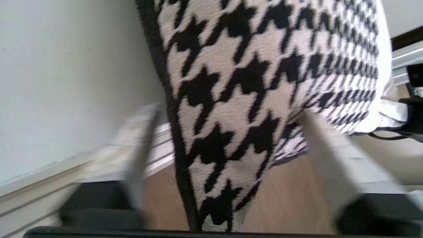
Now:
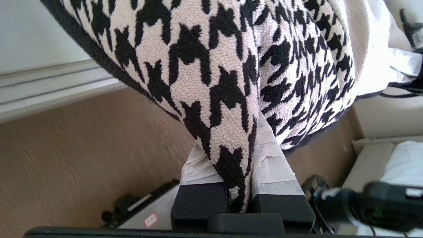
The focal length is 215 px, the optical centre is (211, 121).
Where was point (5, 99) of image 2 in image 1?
[45, 214]
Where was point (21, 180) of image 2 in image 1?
out of view
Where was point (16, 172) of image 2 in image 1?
out of view
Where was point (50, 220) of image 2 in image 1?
out of view
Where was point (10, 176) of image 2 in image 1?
out of view
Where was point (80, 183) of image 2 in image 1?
out of view
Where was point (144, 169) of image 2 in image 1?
out of view
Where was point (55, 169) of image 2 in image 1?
out of view
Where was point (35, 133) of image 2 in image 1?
out of view
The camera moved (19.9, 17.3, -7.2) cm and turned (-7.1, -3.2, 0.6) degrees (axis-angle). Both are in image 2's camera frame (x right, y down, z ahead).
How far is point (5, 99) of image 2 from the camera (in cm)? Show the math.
Same point in image 1: (45, 214)
Lens distortion: small
Without the rotation = (45, 214) rotated by (7.1, 3.2, -0.6) degrees = (71, 182)
Disparity in y = 182 - 99 = 83 px
Pixels from centre = 182 - 121 = 61 px
Depth = (focal length * move down - pixels from centre * move ahead) / disparity = (215 * 17.3 - 61 * (-7.2)) / 83 = (3719.5 - (-439.2)) / 83 = 4158.7 / 83 = 50.1 cm
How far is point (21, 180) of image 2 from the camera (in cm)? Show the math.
Same point in image 1: out of view, so can't triangulate
Depth ≈ 53.0 cm
